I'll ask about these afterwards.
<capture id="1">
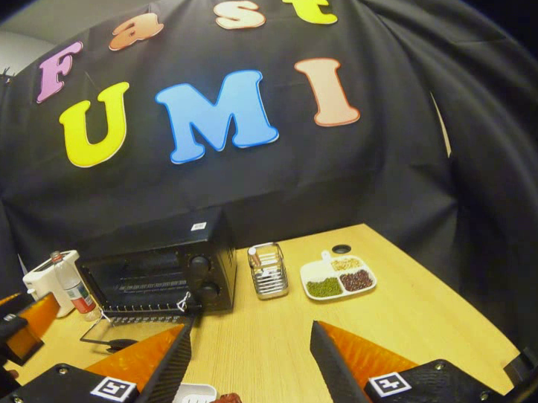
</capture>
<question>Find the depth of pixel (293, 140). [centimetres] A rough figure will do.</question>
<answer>72 cm</answer>
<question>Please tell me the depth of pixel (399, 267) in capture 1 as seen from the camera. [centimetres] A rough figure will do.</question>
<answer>46 cm</answer>
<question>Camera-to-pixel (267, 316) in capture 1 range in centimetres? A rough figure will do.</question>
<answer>39 cm</answer>
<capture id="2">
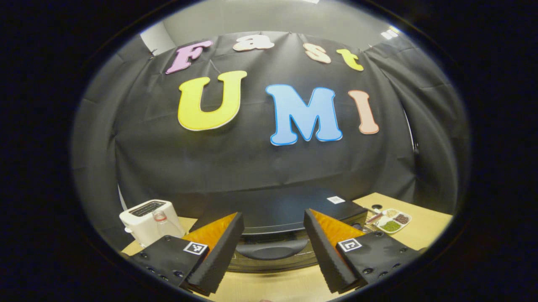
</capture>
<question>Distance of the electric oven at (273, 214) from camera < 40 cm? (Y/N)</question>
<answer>Y</answer>
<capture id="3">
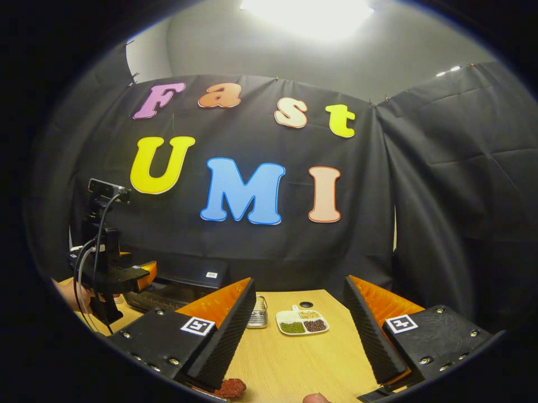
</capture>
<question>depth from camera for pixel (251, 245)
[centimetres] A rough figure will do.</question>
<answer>73 cm</answer>
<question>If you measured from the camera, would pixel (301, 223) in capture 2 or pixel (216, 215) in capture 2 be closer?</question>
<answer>pixel (301, 223) in capture 2</answer>
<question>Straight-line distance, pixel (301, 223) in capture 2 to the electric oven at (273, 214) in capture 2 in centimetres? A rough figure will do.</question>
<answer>6 cm</answer>
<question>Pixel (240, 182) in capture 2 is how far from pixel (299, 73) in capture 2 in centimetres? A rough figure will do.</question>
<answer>65 cm</answer>
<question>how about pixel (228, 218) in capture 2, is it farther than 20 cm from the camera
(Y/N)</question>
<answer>N</answer>
